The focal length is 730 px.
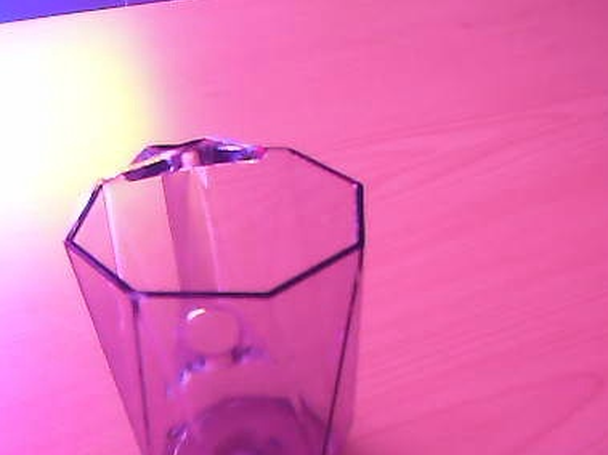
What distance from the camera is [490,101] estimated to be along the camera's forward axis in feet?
1.706

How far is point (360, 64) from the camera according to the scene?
584 millimetres

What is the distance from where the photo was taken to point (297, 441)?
0.209 meters

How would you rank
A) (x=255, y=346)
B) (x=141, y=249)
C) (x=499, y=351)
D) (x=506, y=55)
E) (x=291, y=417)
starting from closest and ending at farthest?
(x=255, y=346), (x=291, y=417), (x=141, y=249), (x=499, y=351), (x=506, y=55)

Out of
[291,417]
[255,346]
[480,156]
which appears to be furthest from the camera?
[480,156]

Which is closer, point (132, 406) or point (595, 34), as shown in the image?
point (132, 406)

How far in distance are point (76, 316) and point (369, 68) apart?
1.098 ft

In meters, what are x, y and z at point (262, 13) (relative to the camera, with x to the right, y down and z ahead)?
(-0.037, -0.197, 0.696)

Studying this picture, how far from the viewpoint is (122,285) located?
0.574ft

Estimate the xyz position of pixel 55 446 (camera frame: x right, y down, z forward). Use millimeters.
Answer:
(-89, 79, 265)

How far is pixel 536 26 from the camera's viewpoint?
2.158ft

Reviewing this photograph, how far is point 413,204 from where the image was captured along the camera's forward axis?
1.326 feet

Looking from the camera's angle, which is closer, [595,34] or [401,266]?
[401,266]

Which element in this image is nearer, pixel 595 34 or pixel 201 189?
pixel 201 189

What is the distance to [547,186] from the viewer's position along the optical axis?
41.7cm

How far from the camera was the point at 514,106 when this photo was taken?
0.514 m

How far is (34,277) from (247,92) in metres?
0.238

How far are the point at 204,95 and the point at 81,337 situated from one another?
0.866 ft

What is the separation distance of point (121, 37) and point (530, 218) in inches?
15.95

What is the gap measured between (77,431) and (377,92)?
34.6 cm

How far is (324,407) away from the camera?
208 mm

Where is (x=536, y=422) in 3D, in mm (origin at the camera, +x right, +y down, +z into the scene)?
(87, 73, 264)

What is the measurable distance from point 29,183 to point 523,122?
1.026 feet
